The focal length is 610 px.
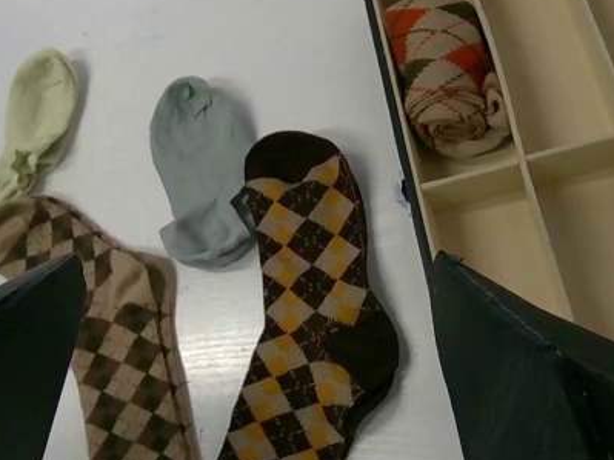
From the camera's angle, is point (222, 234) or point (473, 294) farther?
point (222, 234)

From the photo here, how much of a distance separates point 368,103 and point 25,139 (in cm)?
32.1

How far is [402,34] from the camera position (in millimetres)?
381

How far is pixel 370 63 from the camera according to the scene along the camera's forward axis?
1.468ft

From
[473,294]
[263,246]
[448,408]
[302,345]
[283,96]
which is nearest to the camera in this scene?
[473,294]

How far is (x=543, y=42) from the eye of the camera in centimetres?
40.1

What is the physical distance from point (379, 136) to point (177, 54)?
0.21 meters

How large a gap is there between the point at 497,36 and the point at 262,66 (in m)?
0.18

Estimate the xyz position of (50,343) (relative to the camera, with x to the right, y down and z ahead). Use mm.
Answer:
(-55, 24, 127)

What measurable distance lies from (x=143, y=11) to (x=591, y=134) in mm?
404

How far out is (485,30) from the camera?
1.220 ft

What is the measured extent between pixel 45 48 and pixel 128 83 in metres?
0.10

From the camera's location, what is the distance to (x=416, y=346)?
0.38 metres

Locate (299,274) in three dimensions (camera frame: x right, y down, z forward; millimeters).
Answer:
(-6, 29, 408)

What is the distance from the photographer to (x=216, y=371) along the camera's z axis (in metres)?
0.42

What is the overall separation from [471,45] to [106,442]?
0.36 meters

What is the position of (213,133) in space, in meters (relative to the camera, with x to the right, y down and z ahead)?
(-0.074, -0.076, 0.471)

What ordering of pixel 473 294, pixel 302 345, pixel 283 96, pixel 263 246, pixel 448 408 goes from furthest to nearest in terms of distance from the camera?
pixel 283 96 > pixel 263 246 > pixel 302 345 > pixel 448 408 > pixel 473 294

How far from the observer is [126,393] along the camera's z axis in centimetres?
43.3

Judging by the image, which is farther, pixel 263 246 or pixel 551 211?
pixel 263 246

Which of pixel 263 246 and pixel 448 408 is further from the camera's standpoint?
pixel 263 246

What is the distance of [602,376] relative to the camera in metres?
0.08

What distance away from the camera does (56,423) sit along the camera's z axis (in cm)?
46.0
